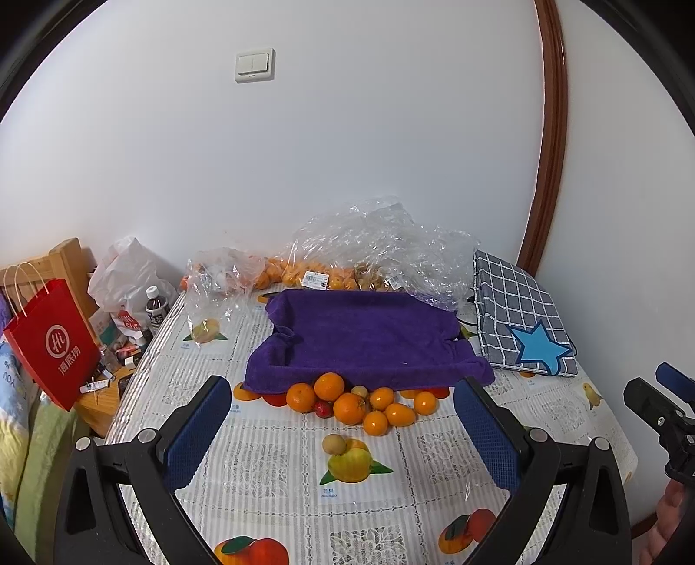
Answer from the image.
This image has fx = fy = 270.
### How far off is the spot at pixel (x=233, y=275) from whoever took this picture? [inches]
Seen from the camera, the spot at pixel (x=233, y=275) lies at a depth of 20.1 inches.

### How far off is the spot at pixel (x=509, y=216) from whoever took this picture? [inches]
Seen from the camera, the spot at pixel (x=509, y=216) lies at a depth of 25.8 inches.

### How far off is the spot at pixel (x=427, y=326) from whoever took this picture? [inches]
Seen from the camera, the spot at pixel (x=427, y=326) lies at a depth of 20.0 inches.

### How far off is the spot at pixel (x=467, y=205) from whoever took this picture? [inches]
Seen from the camera, the spot at pixel (x=467, y=205) lies at a depth of 25.0 inches.

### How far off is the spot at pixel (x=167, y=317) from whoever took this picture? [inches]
Seen from the camera, the spot at pixel (x=167, y=317) lies at a depth of 18.9 inches.

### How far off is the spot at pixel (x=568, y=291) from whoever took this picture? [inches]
Seen from the camera, the spot at pixel (x=568, y=291) lies at a depth of 21.6 inches.

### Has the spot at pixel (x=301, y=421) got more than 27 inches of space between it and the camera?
nope

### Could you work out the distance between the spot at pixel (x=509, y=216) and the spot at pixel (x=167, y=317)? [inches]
The vector from the spot at pixel (x=509, y=216) to the spot at pixel (x=167, y=317) has a length of 36.5 inches.

